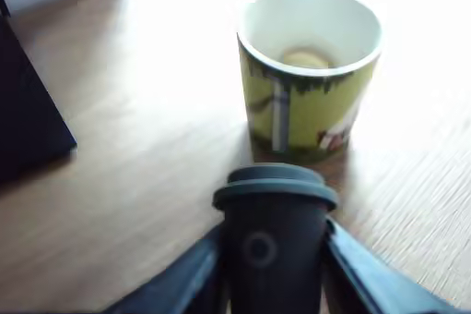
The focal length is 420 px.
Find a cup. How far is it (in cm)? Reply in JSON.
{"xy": [311, 42], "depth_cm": 28.3}
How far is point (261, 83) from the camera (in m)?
0.228
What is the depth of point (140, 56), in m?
0.339
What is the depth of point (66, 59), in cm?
33.6
